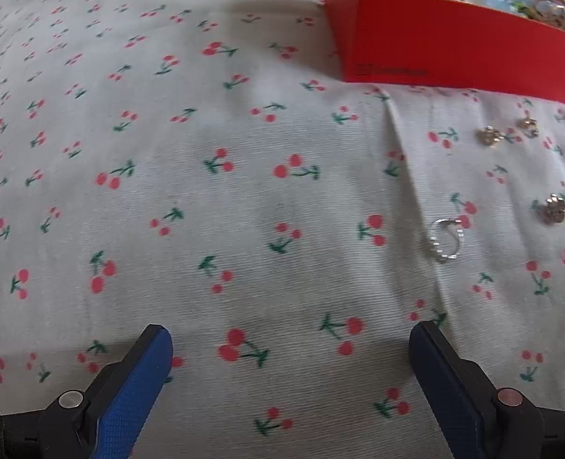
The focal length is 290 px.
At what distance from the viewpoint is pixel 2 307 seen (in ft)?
0.40

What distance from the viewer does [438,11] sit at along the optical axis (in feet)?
0.42

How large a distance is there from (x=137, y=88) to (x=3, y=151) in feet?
0.33

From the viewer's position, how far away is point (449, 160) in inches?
5.81

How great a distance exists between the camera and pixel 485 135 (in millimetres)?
156

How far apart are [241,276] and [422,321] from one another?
0.225 feet

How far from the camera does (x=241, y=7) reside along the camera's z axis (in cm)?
19.5

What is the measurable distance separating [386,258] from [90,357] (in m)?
0.12

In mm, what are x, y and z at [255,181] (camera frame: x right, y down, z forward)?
(-11, -20, 142)

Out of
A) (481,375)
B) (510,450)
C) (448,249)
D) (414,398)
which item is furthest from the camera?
(448,249)

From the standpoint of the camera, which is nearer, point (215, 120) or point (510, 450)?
point (510, 450)

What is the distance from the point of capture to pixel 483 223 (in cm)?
13.4

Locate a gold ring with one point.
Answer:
(558, 207)

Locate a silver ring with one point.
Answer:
(447, 239)

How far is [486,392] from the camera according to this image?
2.69 inches

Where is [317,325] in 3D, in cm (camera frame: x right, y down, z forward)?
(1.2, 3.4, 11.7)

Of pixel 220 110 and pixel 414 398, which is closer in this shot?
pixel 414 398

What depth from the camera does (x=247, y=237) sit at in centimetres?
13.3

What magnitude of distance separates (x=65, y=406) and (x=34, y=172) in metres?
0.14

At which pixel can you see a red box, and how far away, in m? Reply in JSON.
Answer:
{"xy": [456, 48], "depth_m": 0.146}
